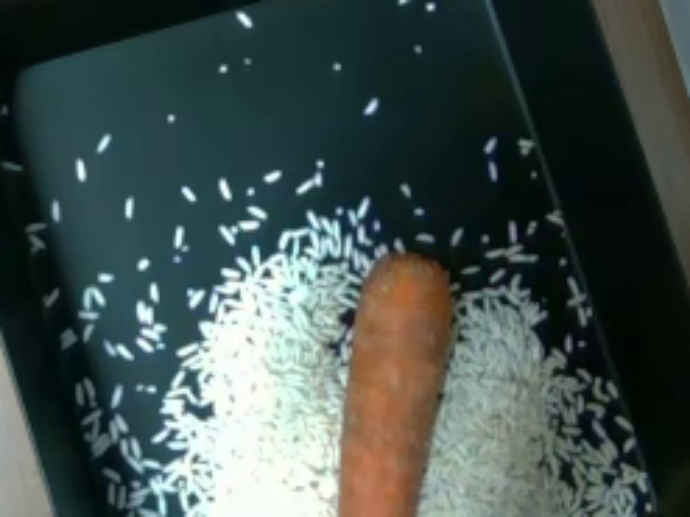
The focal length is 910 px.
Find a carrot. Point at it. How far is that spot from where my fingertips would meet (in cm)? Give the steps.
Where the fingertips would meet: at (227, 511), depth ≈ 9.5 cm
Carrot: at (406, 300), depth ≈ 25.9 cm
Forward = object depth - fingertip depth = 25.9 - 9.5 = 16.4 cm
Right of the fingertips ≈ 4.9 cm
Down from the fingertips ≈ -0.2 cm
Total distance = sqrt(forward^2 + right^2 + down^2) = sqrt(16.4^2 + 4.9^2 + (-0.2)^2) = 17.1 cm
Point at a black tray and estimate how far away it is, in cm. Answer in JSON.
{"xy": [113, 48], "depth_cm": 28.1}
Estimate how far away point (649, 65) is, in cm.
30.4
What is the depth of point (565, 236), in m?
0.294
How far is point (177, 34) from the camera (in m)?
0.284
